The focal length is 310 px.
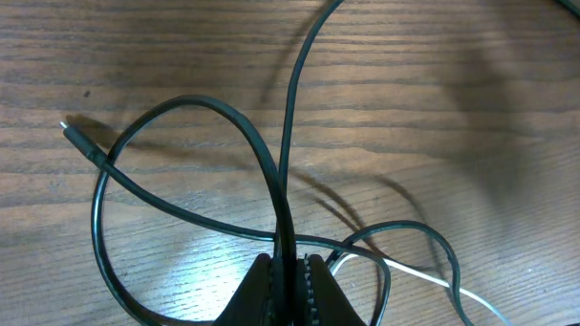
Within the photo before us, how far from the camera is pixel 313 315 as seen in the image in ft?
0.208

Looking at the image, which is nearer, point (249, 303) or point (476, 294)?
point (249, 303)

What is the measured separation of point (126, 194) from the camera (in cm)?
16.8

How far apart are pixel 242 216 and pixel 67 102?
0.361ft

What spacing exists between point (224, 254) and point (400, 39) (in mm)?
183

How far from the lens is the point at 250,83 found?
184 mm

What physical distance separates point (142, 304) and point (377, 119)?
0.599ft

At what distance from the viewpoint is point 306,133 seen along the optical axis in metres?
0.196

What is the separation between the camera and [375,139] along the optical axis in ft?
0.689

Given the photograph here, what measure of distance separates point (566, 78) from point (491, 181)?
116mm

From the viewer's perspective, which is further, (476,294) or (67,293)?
(476,294)

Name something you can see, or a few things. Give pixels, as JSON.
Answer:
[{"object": "black cable", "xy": [189, 107]}]

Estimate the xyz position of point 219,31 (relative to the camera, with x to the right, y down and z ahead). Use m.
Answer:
(-0.041, -0.076, 0.177)

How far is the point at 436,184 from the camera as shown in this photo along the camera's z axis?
22.7 centimetres

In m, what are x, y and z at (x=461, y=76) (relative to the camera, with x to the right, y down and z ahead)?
(0.128, -0.064, 0.229)

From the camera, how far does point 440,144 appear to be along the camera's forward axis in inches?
8.89

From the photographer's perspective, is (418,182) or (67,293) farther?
(418,182)

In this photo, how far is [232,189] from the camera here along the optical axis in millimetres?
184
